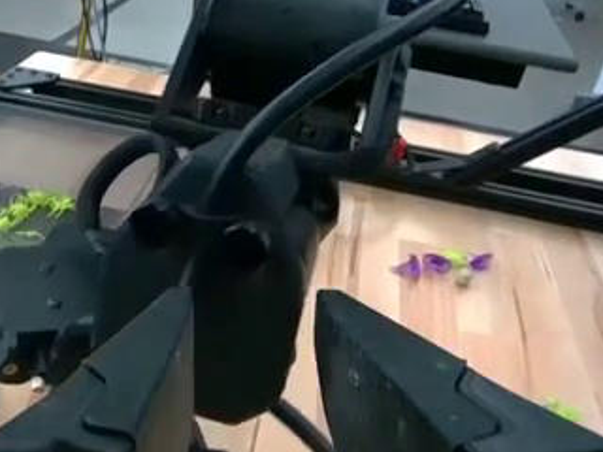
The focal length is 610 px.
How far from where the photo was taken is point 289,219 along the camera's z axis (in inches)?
6.75

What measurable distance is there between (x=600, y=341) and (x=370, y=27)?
0.388 meters

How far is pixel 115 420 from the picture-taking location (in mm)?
60

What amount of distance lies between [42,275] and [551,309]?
430 mm

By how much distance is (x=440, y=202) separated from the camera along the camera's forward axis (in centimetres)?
63.7

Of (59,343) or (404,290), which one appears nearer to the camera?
(59,343)

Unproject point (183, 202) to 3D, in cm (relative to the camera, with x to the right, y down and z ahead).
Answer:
(-3.2, -0.6, 16.4)

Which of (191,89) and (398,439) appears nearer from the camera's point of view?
(398,439)

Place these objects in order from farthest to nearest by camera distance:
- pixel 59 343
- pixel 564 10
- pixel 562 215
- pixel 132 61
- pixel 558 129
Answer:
pixel 564 10 → pixel 132 61 → pixel 562 215 → pixel 558 129 → pixel 59 343

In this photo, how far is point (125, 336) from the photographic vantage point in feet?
0.266

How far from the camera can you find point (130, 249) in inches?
6.49

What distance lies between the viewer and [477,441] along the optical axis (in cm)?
6.2

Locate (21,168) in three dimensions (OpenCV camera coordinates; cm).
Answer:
(-25.7, -5.3, 52.7)

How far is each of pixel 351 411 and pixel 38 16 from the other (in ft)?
11.935

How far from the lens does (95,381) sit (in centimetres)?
6.8

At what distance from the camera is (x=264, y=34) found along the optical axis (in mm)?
217

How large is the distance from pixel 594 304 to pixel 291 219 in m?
0.452

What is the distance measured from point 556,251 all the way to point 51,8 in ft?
11.211

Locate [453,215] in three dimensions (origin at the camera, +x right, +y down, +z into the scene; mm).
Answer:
(142, -11, 621)

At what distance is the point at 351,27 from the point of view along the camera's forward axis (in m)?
0.217

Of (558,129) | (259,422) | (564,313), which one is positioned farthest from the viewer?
(558,129)

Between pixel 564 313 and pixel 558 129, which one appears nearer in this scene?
pixel 564 313

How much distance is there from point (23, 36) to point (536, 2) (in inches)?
103.70
